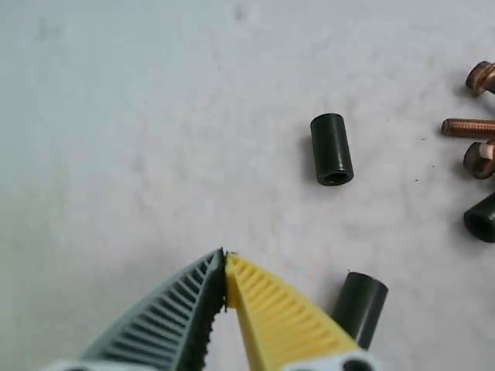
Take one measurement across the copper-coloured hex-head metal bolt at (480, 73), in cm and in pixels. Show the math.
Real size ≈ 1.7 cm
Endpoints: (480, 62), (480, 94)
Apparent size = 94 - 62 = 32 px
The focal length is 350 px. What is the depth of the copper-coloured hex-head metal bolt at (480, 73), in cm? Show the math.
Distance = focal length × real size / apparent size = 350 × 1.7 / 32 = 18.6 cm
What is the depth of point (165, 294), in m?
0.10
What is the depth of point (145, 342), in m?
0.08
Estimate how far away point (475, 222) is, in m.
0.17
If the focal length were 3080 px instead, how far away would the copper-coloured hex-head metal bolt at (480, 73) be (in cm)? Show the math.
Distance = focal length × real size / apparent size = 3080 × 1.7 / 32 = 163.6 cm
